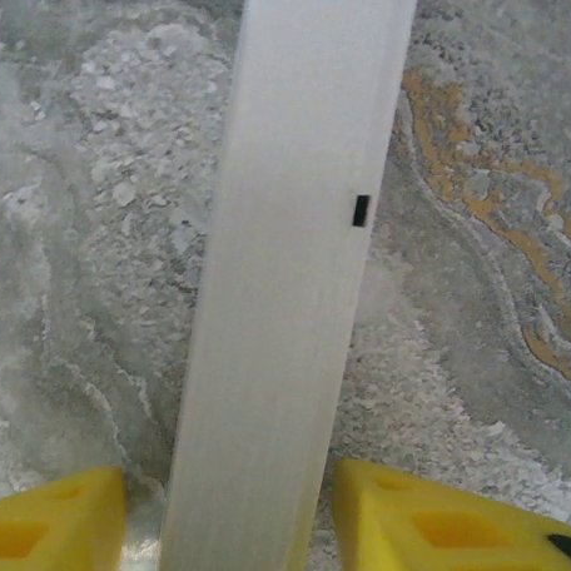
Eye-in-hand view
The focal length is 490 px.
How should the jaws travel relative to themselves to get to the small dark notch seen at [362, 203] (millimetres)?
19 millimetres to the right; 55 millimetres up; 1 millimetre back
